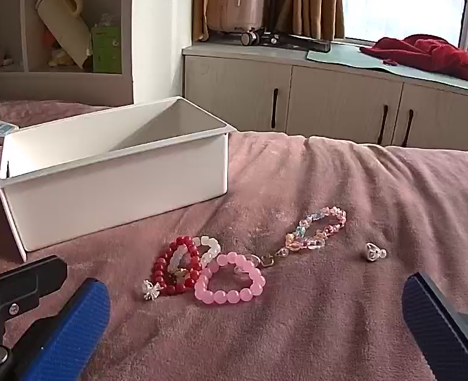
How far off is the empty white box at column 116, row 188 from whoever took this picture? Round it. 41 centimetres
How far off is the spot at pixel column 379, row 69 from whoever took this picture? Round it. 101 centimetres
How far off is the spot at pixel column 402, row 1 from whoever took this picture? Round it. 139 centimetres
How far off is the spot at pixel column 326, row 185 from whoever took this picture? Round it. 51 centimetres
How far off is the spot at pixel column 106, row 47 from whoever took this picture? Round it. 82 centimetres
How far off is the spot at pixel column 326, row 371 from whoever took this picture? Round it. 25 centimetres
